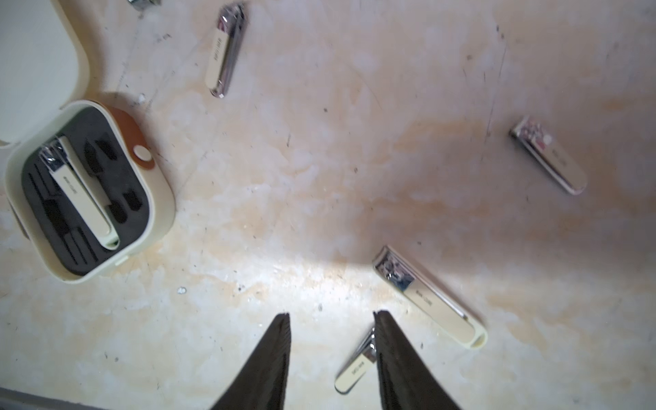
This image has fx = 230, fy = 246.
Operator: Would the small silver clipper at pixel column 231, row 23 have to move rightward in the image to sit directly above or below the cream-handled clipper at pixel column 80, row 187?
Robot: no
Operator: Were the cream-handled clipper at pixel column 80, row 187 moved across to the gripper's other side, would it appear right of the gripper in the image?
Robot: yes
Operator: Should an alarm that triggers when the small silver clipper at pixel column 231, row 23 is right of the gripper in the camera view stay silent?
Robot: yes
